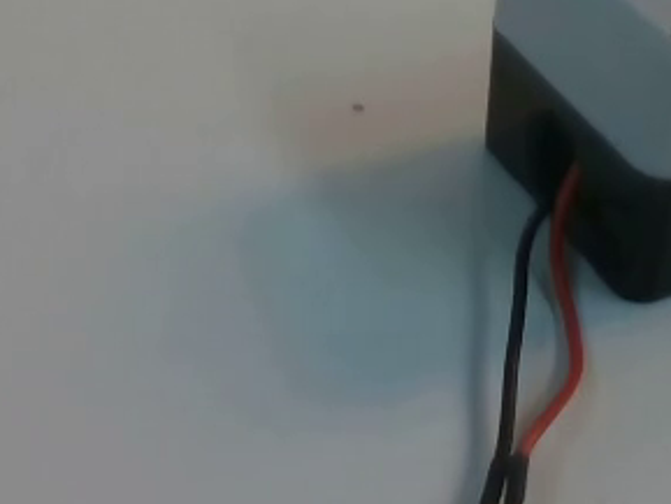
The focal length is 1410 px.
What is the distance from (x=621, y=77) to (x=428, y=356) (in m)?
0.072

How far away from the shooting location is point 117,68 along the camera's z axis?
39.7cm

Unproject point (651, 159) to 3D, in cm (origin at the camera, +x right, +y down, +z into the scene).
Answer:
(6.6, -2.0, 29.6)

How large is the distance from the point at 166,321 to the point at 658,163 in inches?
4.43

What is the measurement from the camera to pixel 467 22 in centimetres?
40.4

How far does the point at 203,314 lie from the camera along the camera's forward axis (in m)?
0.316

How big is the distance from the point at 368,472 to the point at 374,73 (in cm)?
14.0

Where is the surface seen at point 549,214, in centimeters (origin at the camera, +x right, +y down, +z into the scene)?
(5.2, -0.9, 34.0)

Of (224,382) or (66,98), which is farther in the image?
(66,98)

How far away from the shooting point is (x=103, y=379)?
303 mm

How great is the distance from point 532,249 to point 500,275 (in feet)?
0.053

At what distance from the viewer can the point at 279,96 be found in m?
0.379

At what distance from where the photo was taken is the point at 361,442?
28.3cm

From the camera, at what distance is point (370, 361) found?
30.0 centimetres

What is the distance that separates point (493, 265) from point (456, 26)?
0.337 feet

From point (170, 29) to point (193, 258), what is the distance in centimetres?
10.5

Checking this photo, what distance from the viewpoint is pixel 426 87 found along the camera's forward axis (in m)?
0.377

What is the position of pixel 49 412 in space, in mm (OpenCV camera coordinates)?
(-60, 34, 297)

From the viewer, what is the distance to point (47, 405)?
0.299 m
